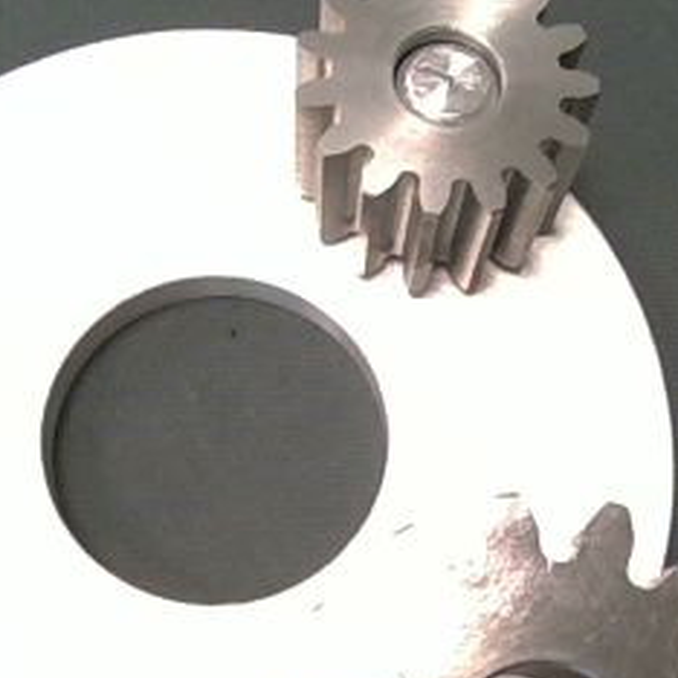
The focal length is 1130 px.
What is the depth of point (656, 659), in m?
0.082
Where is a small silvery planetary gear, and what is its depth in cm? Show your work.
Location: (441, 105)
Opposite edges: (299, 121), (586, 121)
Apparent span = 586 − 299 = 287 px
Real span ≈ 3.8 cm
Distance = focal length × real span / apparent span = 1130 × 3.8 / 287 = 15.0 cm
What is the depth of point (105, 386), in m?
0.168
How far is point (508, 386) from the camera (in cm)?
16.5
